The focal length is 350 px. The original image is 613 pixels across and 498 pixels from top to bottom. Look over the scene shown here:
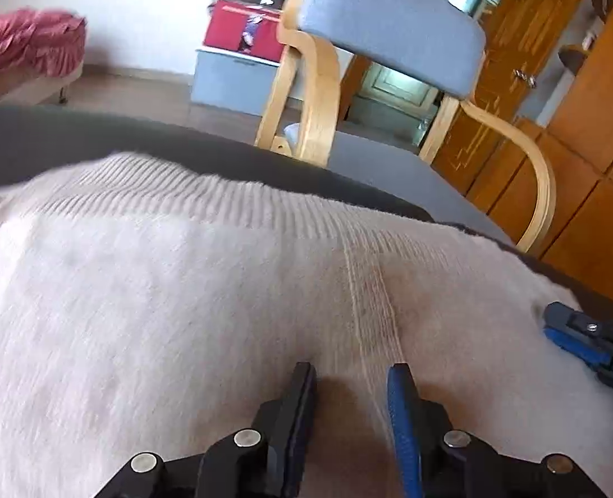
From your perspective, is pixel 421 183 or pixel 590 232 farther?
pixel 590 232

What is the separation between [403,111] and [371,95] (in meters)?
0.350

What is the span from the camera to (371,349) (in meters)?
0.138

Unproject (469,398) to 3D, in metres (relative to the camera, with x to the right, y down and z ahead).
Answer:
(0.073, 0.068, 0.135)

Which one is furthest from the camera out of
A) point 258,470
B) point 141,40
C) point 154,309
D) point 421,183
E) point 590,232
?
point 141,40

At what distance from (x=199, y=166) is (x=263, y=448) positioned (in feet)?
0.768

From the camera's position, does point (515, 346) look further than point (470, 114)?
No

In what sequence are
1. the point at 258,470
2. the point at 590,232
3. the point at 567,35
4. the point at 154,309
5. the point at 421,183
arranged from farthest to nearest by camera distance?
the point at 567,35 > the point at 590,232 > the point at 421,183 > the point at 154,309 > the point at 258,470

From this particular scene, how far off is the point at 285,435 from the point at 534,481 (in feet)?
0.202

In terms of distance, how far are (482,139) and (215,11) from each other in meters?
1.713

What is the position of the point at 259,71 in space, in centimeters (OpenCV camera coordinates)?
(-28.7, -100.2, 177.2)

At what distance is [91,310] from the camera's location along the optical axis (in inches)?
4.24

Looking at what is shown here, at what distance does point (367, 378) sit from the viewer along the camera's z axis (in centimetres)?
12.7

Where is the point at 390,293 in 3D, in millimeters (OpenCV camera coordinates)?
(41, 22, 167)

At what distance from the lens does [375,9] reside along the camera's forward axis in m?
0.598

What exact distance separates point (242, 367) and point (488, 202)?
1.726 meters

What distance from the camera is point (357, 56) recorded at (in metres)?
2.168

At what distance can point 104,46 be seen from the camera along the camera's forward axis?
1.804 metres

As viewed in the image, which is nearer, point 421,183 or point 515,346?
point 515,346

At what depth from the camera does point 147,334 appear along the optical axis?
0.357 feet

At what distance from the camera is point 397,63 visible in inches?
26.65

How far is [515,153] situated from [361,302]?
1.646 meters

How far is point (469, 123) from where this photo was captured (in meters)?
2.062
